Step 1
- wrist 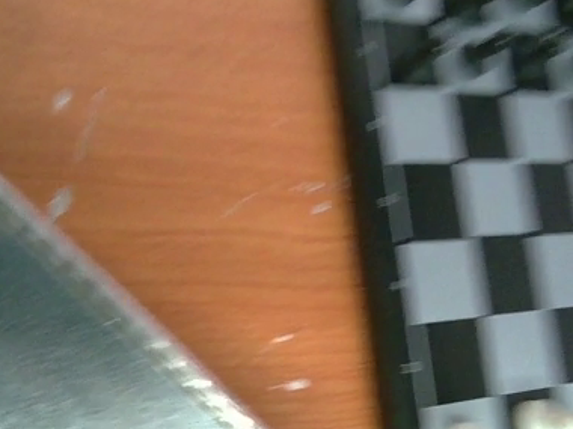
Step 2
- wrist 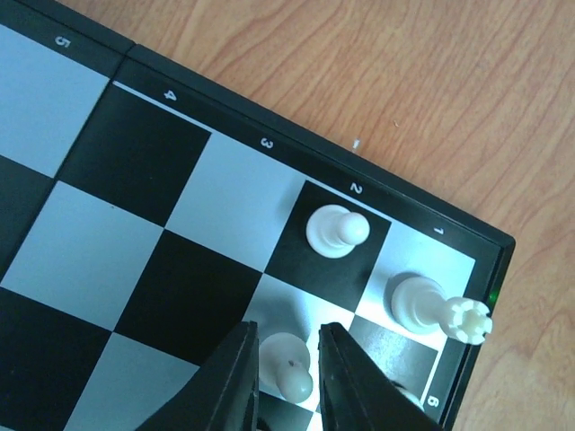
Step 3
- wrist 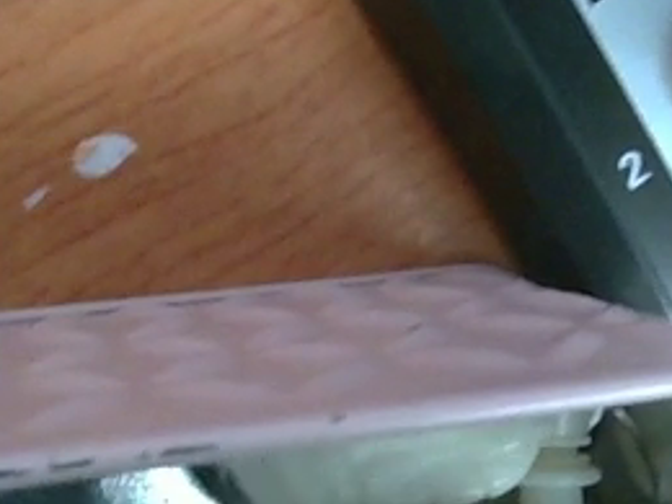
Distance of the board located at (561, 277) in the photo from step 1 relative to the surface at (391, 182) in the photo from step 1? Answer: About 8.9 centimeters
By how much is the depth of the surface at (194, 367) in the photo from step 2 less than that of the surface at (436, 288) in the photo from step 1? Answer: 13.5 centimeters
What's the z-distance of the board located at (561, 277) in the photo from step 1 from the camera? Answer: About 25.8 centimeters
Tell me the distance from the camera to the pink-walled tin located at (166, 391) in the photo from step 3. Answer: About 6.6 centimeters
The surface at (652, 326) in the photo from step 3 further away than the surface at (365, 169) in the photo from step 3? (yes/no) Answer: No
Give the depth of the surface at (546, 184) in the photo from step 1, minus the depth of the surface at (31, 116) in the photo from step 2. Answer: 17.1 centimeters
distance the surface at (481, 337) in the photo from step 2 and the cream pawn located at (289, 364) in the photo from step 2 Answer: About 4.8 centimeters
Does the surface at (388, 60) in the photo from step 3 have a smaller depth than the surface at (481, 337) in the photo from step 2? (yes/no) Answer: No
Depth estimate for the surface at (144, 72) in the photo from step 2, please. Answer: About 10.3 centimeters
